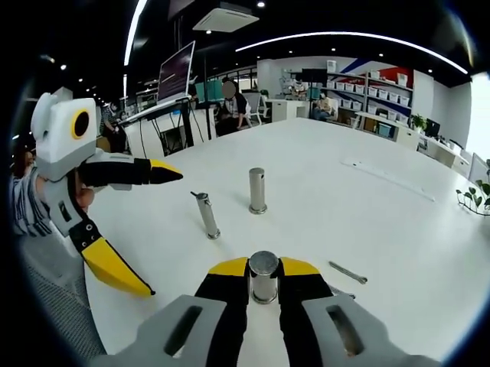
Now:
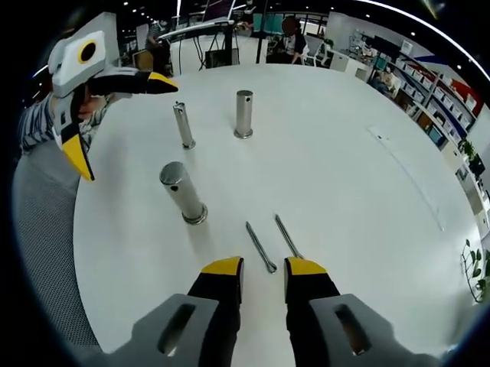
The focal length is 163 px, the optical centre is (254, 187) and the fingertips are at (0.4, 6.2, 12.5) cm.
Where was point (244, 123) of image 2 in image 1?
[259, 199]
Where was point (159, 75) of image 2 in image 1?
[160, 162]
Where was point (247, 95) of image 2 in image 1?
[260, 172]
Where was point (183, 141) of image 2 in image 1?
[208, 232]
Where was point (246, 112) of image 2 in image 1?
[260, 189]
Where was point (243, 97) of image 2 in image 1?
[256, 175]
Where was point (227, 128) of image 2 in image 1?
[240, 207]
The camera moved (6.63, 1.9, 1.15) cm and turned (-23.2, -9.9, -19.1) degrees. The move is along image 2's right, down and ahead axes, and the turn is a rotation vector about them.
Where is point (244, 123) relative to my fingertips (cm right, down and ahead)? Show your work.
In image 1: (259, 199)
Lens distortion: small
Corrected for the turn = (259, 199) rotated by (23.2, 9.9, 19.1) degrees = (296, 138)
Parallax in x = 296 − 244 = 52 px
Pixels from centre = 296 − 254 = 42 px
Depth = (focal length × move right − pixels from centre × move ahead) / parallax = (163 × 6.63 − 42 × 1.15) / 52 = (1080.69 − 48.3) / 52 = 1032.39 / 52 = 19.9 cm
Right of the camera ≈ -1.3 cm
Down from the camera ≈ -8.2 cm
From the fingertips = (right, down, depth) − fingertips = (-1.3, -8.2, 19.9) − (0.4, 6.2, 12.5) = (-1.7, -14.4, 7.4) cm
Would closing now pinch that exact spot? no
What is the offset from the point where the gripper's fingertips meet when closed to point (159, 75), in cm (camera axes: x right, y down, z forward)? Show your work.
In image 1: (160, 162)
Lens distortion: too large to triangulate
Estimated depth ≈ 14.8 cm
Right of the camera ≈ -12.6 cm
Down from the camera ≈ -14.8 cm
From the fingertips = (right, down, depth) − fingertips = (-12.6, -14.8, 14.8) − (0.4, 6.2, 12.5) = (-13.0, -21.0, 2.3) cm
Would closing now pinch that exact spot? no
